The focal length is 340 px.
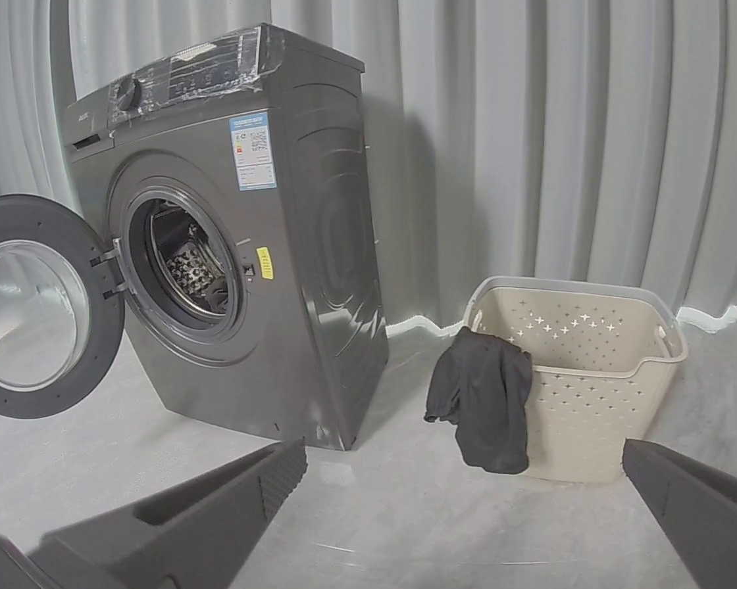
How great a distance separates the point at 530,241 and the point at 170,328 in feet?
3.337

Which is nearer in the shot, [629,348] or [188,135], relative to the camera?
[188,135]

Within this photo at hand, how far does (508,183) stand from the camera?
2.948 feet

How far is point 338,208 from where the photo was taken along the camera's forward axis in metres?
0.692

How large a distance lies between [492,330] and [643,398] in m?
0.357

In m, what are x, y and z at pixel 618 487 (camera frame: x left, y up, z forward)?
(-0.489, -0.420, 0.530)

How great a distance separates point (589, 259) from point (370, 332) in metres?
0.739

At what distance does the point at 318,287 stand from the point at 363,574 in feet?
1.733

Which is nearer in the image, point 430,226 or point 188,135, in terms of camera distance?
point 188,135

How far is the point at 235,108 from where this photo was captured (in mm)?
465

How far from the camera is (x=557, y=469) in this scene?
0.570m

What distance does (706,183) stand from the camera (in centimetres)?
67.0

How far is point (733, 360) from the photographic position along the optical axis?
0.689 meters

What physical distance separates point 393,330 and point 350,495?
2.049ft

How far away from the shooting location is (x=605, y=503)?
1.682 feet

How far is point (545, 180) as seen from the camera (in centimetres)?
89.8

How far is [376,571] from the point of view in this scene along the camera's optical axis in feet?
1.735

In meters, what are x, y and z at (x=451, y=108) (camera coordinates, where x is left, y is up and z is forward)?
(-0.211, 0.523, 0.855)

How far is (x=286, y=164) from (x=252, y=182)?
0.060 meters

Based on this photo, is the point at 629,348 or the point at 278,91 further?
the point at 629,348

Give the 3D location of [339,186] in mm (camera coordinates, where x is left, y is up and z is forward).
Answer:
(63, 219, 688)
